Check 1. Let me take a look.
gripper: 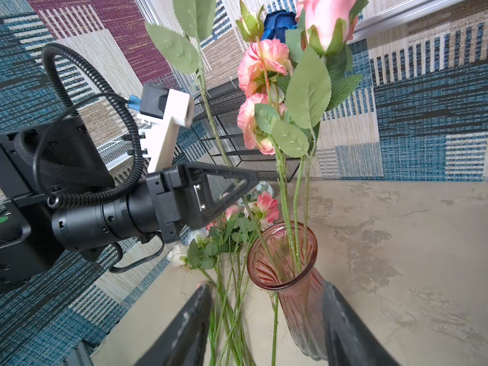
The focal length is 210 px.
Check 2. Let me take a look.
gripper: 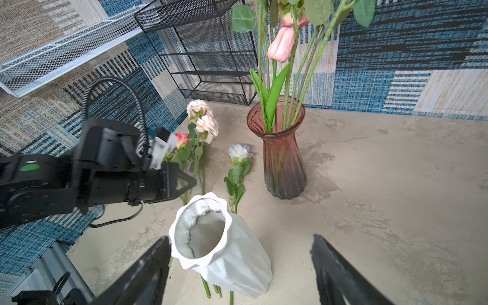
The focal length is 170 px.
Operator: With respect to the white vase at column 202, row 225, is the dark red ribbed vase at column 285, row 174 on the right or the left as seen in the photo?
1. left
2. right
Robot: 2.
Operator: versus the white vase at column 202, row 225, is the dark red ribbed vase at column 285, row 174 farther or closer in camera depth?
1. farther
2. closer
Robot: 1.
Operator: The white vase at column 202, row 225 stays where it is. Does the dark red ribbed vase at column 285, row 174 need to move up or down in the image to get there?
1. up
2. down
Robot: 2.
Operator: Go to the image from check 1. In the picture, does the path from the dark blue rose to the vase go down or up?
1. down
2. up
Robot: 1.
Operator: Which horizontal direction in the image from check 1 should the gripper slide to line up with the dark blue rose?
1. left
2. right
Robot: 2.
